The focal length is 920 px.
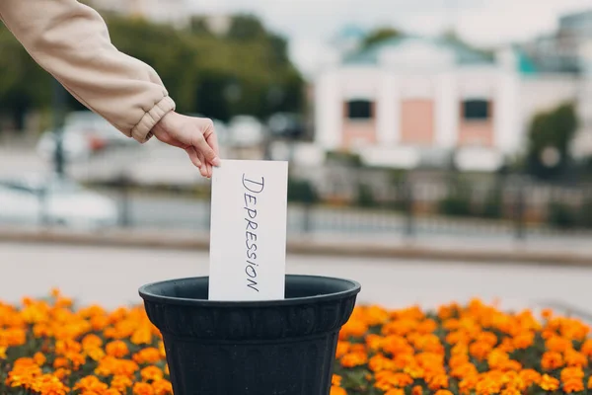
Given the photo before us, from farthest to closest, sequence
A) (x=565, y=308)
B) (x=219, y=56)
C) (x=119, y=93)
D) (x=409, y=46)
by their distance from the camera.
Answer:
(x=219, y=56) > (x=409, y=46) > (x=565, y=308) > (x=119, y=93)

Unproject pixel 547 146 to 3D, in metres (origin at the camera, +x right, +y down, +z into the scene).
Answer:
(13.60, -2.75, 49.72)

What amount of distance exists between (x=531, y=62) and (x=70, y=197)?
2089 inches

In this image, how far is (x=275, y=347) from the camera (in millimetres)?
2408

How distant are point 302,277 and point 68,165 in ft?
108

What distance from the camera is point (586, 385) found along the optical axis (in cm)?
375

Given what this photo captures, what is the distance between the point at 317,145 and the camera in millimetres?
54531

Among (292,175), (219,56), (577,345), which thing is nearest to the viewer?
(577,345)

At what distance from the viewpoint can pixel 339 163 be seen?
38.2 metres

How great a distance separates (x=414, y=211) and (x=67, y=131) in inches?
1127

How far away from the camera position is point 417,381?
3754 mm

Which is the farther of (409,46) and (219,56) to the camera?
(219,56)

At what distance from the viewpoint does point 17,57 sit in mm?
48125

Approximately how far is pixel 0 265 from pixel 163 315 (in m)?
9.08

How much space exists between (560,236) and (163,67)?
4550cm

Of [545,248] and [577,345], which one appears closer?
[577,345]

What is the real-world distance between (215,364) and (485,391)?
129cm

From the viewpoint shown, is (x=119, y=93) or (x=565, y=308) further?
(x=565, y=308)

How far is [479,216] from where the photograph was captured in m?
17.5

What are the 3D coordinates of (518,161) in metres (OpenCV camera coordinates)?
(9.53, -1.54, 39.31)

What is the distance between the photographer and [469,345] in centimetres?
455

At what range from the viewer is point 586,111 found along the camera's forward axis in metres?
62.3

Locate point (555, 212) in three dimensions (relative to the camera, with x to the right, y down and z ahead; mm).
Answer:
(4553, 269, 16141)
